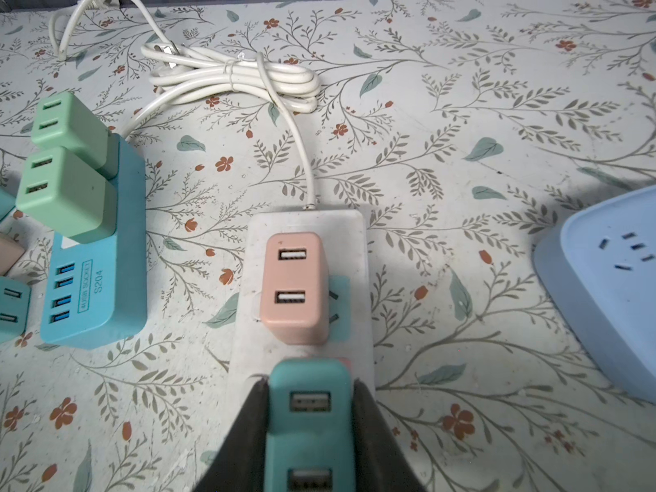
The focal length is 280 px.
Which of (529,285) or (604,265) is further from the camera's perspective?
(529,285)

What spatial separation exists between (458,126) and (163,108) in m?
0.288

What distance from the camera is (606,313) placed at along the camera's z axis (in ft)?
0.485

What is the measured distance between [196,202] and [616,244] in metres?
0.278

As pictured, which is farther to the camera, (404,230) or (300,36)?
(300,36)

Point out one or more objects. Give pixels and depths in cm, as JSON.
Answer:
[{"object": "white power strip", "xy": [306, 222], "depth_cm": 17.8}, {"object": "pink plug", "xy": [294, 290], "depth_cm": 11.4}]

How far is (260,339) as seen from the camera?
0.499 ft

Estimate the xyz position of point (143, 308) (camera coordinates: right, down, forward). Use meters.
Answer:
(-0.132, 0.042, 0.191)

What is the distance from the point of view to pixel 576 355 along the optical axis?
0.168 meters

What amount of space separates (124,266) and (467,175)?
258 mm

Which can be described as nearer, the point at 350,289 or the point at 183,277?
the point at 350,289

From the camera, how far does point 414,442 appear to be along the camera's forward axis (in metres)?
0.156

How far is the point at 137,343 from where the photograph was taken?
0.186 metres

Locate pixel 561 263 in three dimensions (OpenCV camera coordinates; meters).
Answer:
(0.130, 0.009, 0.163)

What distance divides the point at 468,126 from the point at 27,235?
0.392 meters

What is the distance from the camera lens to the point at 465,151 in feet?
0.746

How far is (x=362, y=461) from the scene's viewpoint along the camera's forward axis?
77mm

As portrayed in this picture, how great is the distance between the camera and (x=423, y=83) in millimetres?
260
